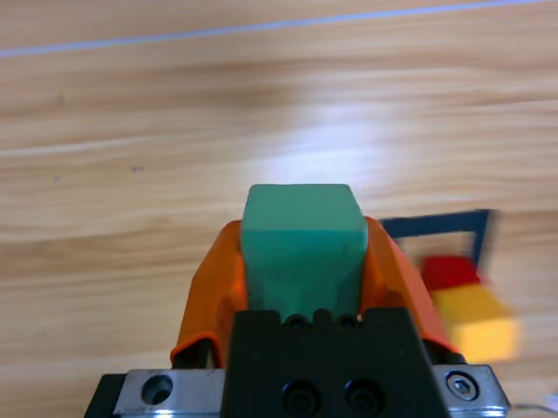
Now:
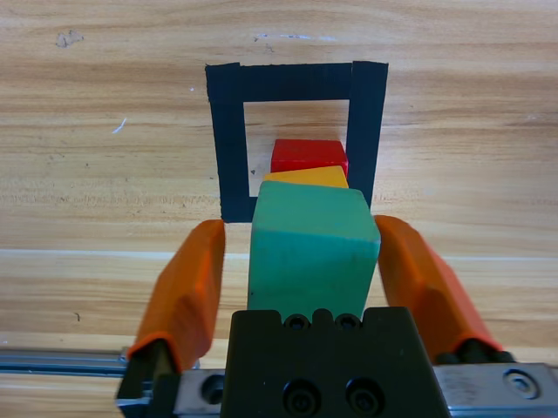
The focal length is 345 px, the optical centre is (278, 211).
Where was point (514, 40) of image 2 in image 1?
out of view
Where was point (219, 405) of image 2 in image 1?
on the gripper
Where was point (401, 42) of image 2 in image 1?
[498, 196]
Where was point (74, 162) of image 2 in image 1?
hidden
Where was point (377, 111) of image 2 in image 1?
[481, 236]
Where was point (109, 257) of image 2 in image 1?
hidden
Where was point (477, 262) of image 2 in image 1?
[546, 319]
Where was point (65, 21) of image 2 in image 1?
hidden
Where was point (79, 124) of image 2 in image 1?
hidden
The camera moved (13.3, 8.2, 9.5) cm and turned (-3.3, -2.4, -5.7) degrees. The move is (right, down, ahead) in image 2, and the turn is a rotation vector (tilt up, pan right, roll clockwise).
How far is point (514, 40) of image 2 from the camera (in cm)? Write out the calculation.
Same point in image 1: out of view, so can't triangulate
Depth ≈ 18.0 cm
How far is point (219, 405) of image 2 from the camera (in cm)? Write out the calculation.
Same point in image 1: it moves with the camera, so can't triangulate
Depth ≈ 7.0 cm
